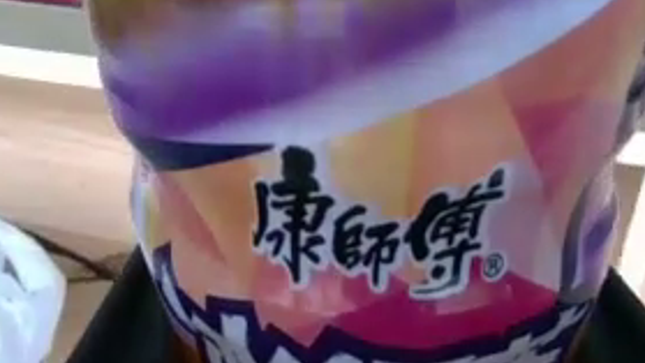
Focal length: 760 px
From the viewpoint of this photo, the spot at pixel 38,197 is 24 in away.
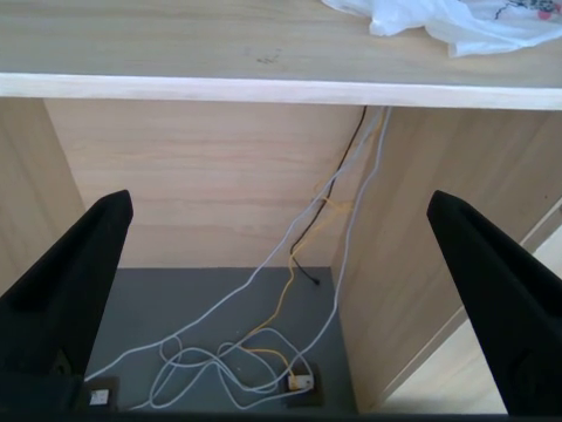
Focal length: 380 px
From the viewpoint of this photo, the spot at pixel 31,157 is 30 in away.
